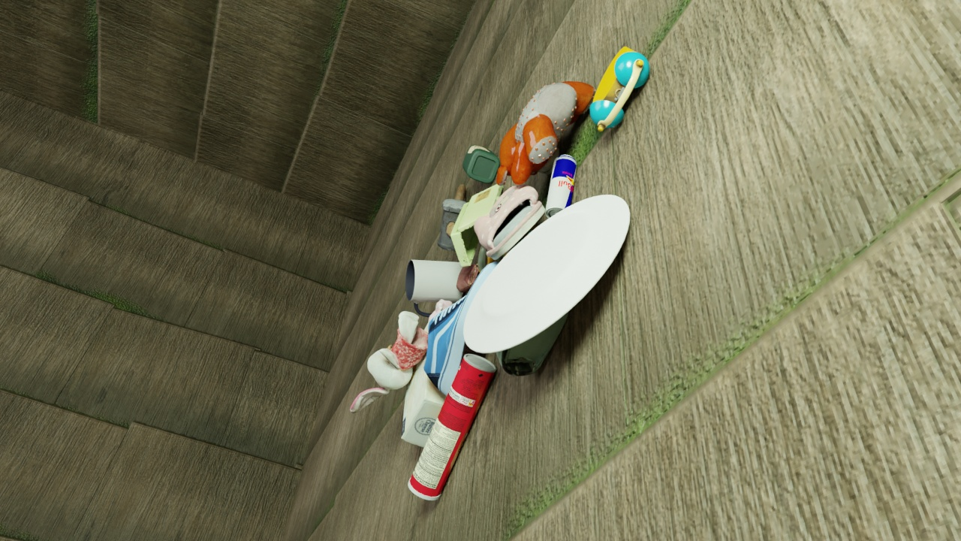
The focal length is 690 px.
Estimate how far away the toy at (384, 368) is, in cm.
120.0
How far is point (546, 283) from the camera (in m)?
0.782
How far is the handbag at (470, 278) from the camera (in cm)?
123.3
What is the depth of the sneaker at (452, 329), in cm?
102.3
